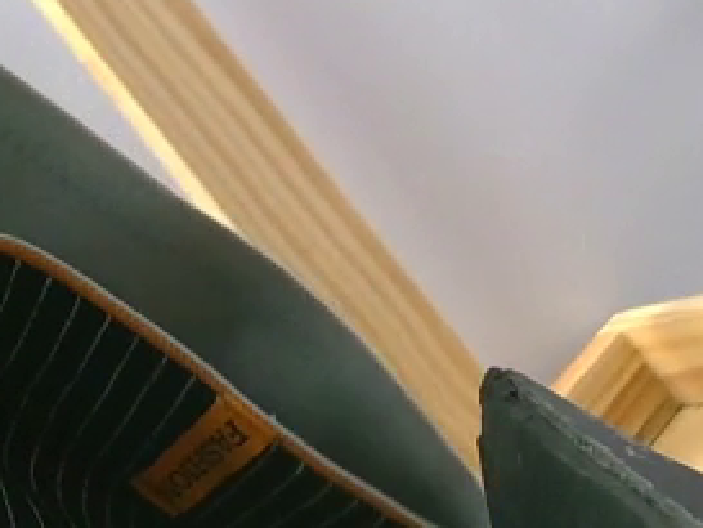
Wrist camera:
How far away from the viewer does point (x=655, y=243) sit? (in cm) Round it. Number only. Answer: 50
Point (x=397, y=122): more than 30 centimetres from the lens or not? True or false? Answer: true
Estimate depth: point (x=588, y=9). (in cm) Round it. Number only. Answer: 49
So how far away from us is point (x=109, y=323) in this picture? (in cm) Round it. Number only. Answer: 13
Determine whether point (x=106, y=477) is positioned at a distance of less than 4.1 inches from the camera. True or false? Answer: false
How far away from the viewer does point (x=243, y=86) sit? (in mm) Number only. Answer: 390
